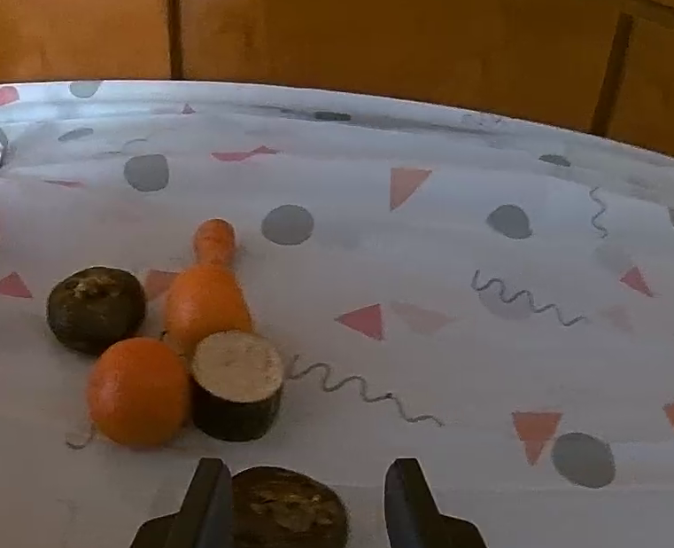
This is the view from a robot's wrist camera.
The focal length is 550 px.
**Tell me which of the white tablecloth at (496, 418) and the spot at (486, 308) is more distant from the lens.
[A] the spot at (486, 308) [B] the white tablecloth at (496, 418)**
A

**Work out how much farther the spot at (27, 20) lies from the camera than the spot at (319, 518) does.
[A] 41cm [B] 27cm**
B

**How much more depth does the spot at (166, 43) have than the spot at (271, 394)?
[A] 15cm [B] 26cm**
B

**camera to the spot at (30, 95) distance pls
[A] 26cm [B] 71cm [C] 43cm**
C

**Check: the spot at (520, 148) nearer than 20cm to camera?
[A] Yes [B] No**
B

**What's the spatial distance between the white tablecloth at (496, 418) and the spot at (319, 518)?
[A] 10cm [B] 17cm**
A

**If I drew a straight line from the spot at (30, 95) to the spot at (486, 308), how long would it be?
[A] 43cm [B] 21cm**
A

